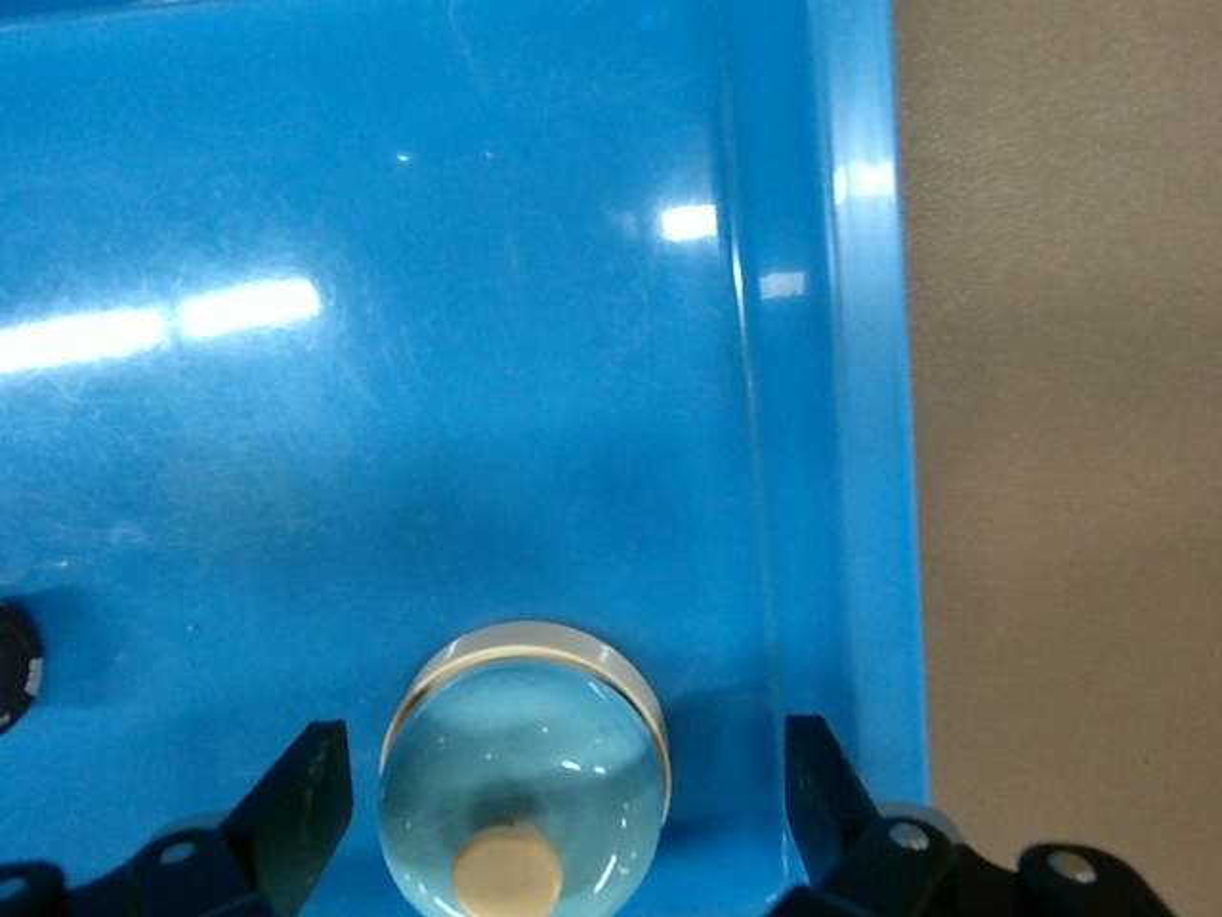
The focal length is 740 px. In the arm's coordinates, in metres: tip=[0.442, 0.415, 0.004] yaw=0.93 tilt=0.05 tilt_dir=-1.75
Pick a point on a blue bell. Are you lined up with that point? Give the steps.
Blue bell: pixel (524, 774)
Where the gripper would land: (566, 730)
Offset right in the picture ≈ -0.006 m
Offset up in the picture ≈ 0.005 m, after correcting for the viewing angle (in raw pixels, the point is below the landing spot)
Picture right, in the arm's axes = (cos(yaw), sin(yaw)) = (cos(0.93), sin(0.93)) = (0.598, 0.802)
Picture up, in the arm's axes = (-sin(yaw), cos(yaw)) = (-0.802, 0.598)
Move = offset right × picture right + offset up × picture up = -0.006 × (0.598, 0.802) + 0.005 × (-0.802, 0.598) = (-0.008, -0.002) m
Goal = tip + move = (0.442, 0.415) + (-0.008, -0.002) = (0.434, 0.413) m
Length of the move = √((-0.008)² + (-0.002)²) = 0.008 m
Lined up (within 0.02 m)? 0.008 < 0.02, so yes
